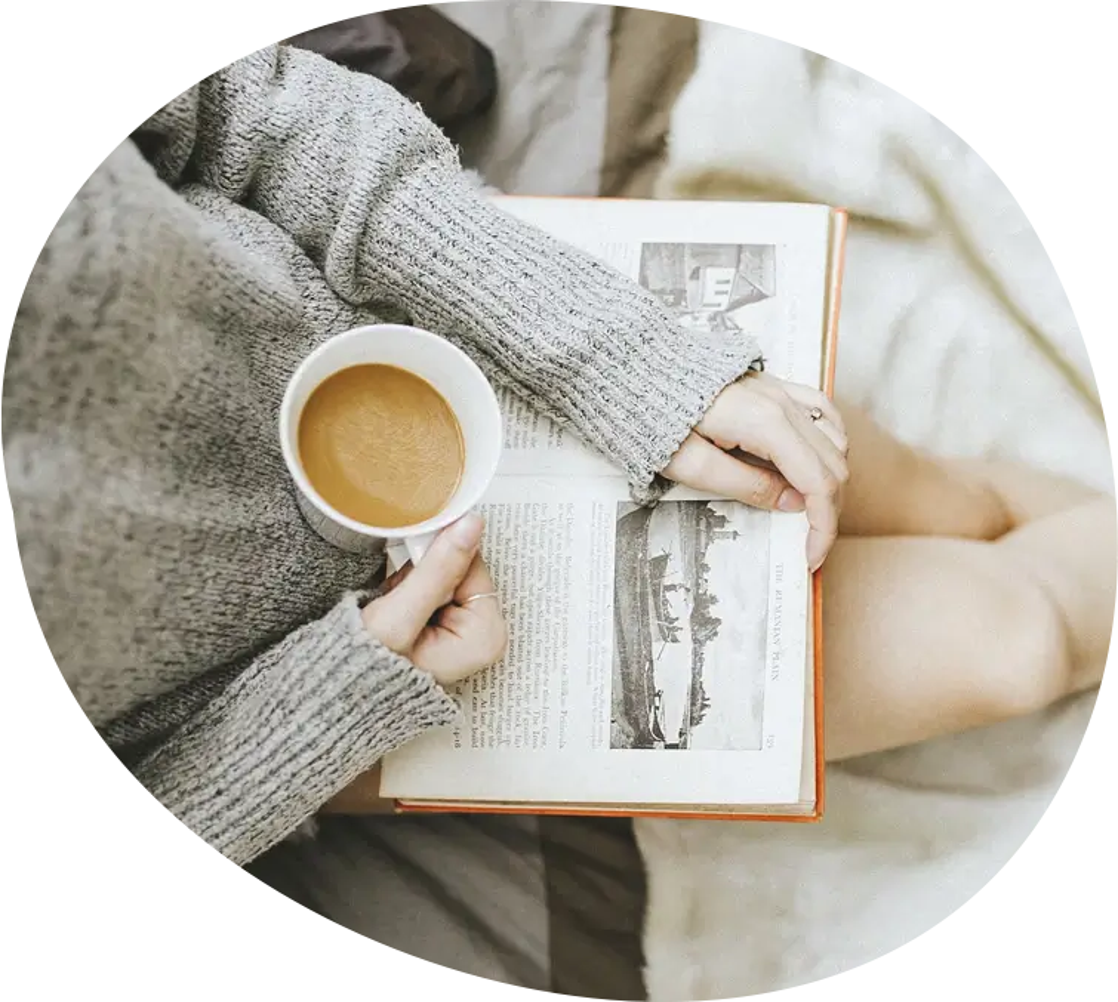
the white ceramic mug at [443, 381] width (real) = 9.3 centimetres
longest extent of the black and white photograph in book at [690, 626] = 11.6 centimetres
the open book at [661, 583] estimated length = 29.4 centimetres
distance between the black and white photograph in book at [690, 626] and the white ceramic mug at [443, 381] = 17.6 centimetres
